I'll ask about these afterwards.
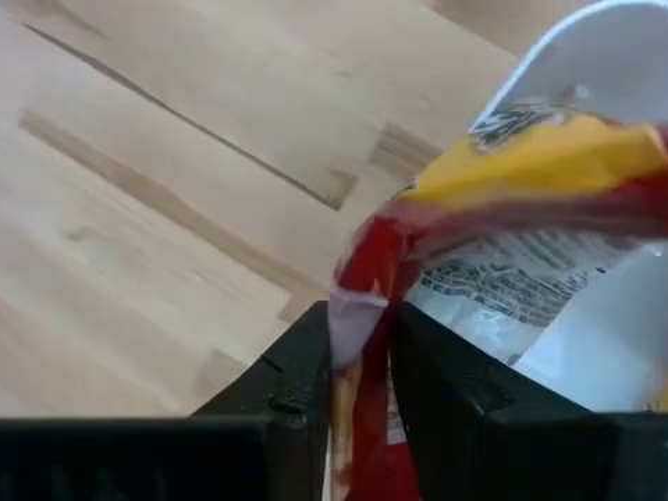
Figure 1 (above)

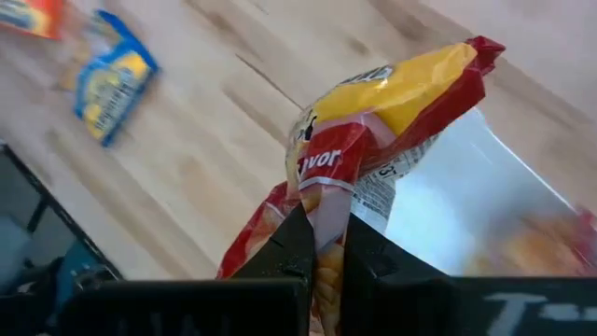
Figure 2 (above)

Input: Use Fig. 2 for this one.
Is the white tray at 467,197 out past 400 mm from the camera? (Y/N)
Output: N
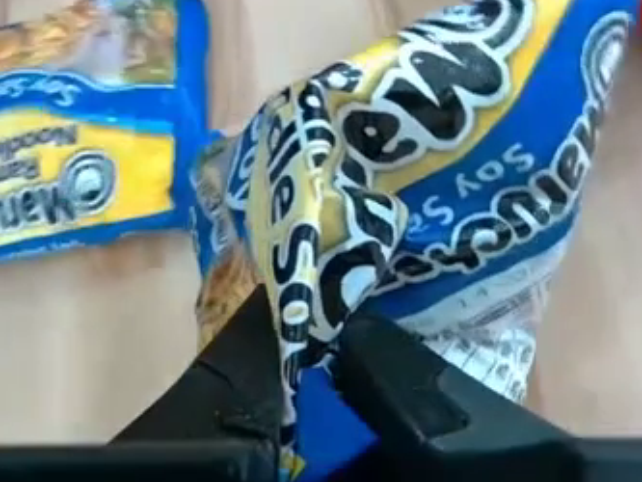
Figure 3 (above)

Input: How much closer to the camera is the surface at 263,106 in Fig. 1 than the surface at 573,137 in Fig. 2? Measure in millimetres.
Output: 48 mm
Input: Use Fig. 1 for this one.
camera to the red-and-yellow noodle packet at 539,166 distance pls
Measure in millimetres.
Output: 88 mm
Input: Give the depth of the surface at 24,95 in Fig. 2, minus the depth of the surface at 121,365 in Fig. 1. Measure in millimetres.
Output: 245 mm
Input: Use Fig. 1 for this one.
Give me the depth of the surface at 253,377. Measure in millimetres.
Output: 69 mm
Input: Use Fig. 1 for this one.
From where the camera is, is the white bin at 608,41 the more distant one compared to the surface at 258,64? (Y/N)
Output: N
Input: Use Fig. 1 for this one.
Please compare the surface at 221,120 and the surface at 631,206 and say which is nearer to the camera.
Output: The surface at 631,206
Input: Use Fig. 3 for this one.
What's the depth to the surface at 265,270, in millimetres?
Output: 92 mm
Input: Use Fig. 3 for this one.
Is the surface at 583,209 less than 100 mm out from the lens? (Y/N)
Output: N
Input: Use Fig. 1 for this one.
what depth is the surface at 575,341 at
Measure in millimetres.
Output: 184 mm
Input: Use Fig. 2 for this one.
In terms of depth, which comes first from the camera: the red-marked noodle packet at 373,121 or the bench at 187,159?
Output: The red-marked noodle packet
